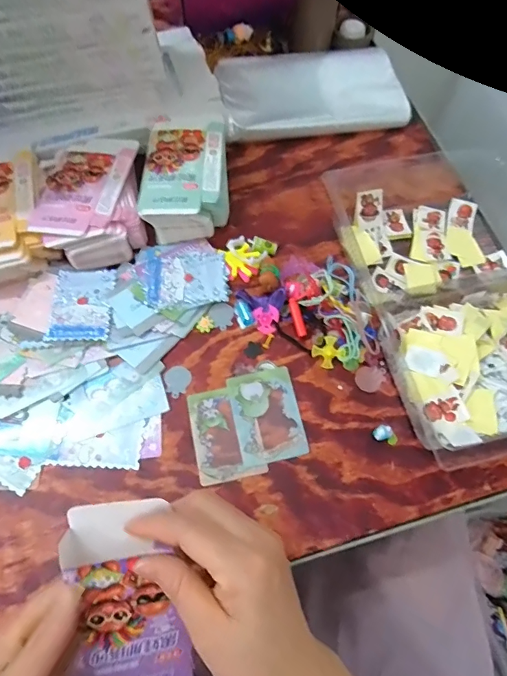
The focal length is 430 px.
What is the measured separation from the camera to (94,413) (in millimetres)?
416

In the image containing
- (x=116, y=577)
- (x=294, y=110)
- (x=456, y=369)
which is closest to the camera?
(x=116, y=577)

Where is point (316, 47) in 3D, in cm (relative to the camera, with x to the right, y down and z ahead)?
(9.1, -41.9, 62.1)

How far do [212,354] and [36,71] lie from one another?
1.174ft

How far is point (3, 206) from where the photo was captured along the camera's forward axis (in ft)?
1.519

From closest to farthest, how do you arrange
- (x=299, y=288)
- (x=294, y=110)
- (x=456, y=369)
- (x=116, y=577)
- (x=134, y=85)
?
(x=116, y=577), (x=456, y=369), (x=299, y=288), (x=134, y=85), (x=294, y=110)

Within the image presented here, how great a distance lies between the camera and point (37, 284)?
1.528 feet

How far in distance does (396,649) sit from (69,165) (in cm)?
60.8

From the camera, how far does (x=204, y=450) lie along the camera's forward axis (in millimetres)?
403

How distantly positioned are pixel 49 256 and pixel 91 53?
0.221 m

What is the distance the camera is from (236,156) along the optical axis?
1.845ft

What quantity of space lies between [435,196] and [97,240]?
1.324 feet

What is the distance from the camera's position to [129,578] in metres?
0.265

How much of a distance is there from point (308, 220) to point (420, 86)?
806mm

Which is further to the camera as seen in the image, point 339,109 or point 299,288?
point 339,109

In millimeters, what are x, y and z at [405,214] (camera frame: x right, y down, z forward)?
(183, -149, 518)

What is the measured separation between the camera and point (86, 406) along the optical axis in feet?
1.377

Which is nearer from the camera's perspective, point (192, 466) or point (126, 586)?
point (126, 586)

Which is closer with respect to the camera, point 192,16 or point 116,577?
point 116,577

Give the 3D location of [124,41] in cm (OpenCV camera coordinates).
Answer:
(-13.8, -31.7, 46.0)

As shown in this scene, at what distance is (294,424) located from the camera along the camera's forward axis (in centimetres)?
41.4

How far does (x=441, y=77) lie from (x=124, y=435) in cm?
111.5

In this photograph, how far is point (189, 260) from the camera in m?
0.480
